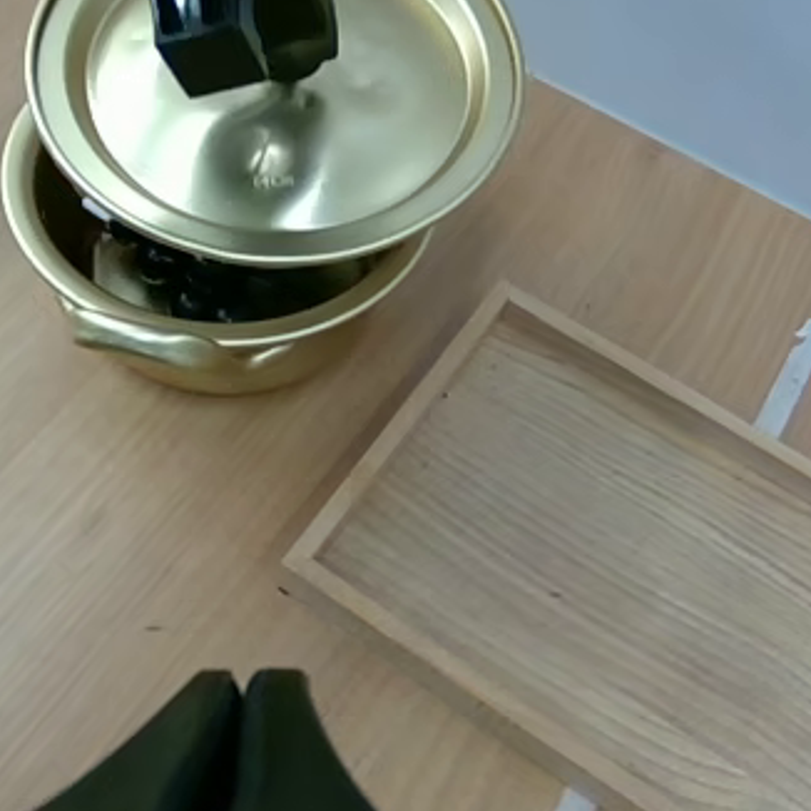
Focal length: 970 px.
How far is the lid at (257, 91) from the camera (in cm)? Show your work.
Real span ≈ 16.6 cm
Edge pixels: (38, 124), (518, 52)
Span in the image = √((518 − 38)² + (124 − 52)²) = 485 px
Depth = focal length × real span / span in the image = 970 × 16.6 / 485 = 33.2 cm
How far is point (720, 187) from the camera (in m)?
0.484
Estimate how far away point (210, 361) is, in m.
0.318
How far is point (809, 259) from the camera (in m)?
0.466
